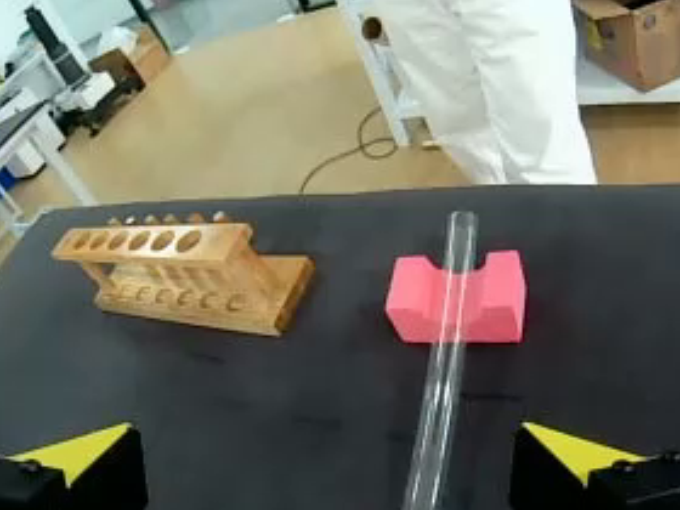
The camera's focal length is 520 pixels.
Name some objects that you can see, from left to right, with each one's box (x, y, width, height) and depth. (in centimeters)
1. wooden test tube rack: [51, 214, 262, 121], 40.0 cm
2. cardboard box: [90, 49, 51, 34], 359.3 cm
3. cardboard box: [131, 24, 39, 59], 376.8 cm
4. pink block: [386, 250, 141, 95], 28.2 cm

